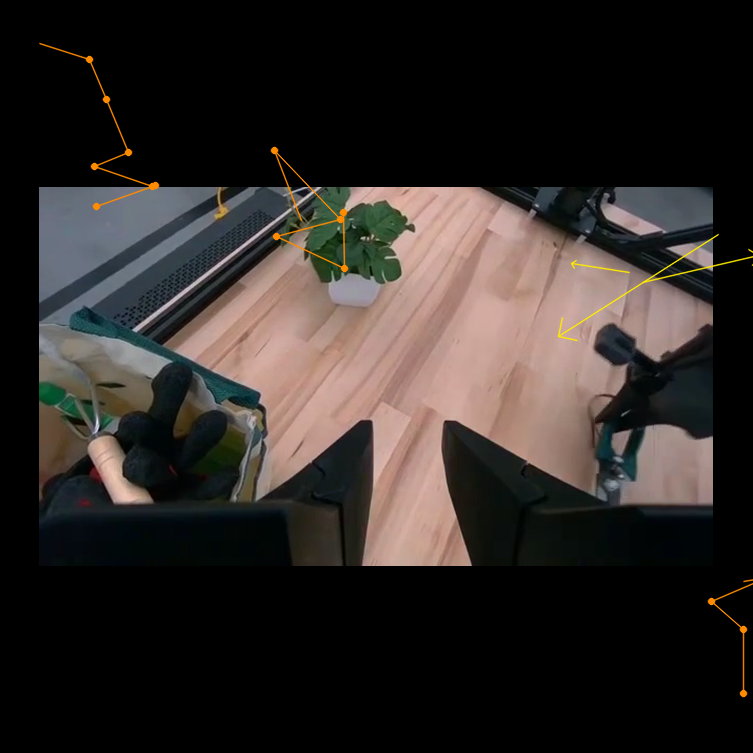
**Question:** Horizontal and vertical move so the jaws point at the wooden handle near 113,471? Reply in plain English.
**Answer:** About 0.175 m to the left and 0.070 m down.

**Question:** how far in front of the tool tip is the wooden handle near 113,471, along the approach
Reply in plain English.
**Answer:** Estimated 0.080 m.

